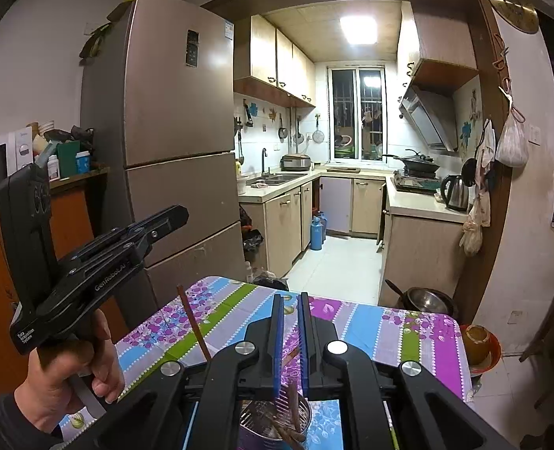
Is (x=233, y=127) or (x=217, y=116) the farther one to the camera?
(x=233, y=127)

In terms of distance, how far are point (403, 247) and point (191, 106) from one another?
1.29m

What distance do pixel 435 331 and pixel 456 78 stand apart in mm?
1535

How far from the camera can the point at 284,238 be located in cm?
193.9

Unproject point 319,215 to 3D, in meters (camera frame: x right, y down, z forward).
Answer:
(0.498, -0.111, 2.803)

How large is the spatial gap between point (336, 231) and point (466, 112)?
2.06 meters

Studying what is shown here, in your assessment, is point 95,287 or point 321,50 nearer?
point 95,287

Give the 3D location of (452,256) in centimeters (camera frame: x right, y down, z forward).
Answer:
(102.8, 17.6, 114.5)

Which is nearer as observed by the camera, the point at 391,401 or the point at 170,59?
the point at 391,401

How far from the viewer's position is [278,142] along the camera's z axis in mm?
2891

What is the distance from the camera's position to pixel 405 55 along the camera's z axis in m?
1.39

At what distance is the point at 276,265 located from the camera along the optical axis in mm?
1845

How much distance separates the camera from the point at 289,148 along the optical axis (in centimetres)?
314.7

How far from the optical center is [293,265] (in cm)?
228.7

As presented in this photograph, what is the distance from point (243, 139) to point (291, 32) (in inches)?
48.60

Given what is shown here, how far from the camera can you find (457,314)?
103.4 centimetres

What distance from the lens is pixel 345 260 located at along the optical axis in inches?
91.09

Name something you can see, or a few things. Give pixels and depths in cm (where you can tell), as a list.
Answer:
- tabletop [369, 334]: 47.2 cm
- perforated metal utensil holder [266, 441]: 17.9 cm
- thin chopstick [194, 323]
- kettle [455, 193]: 115.5 cm
- tall refrigerator [171, 134]: 76.5 cm
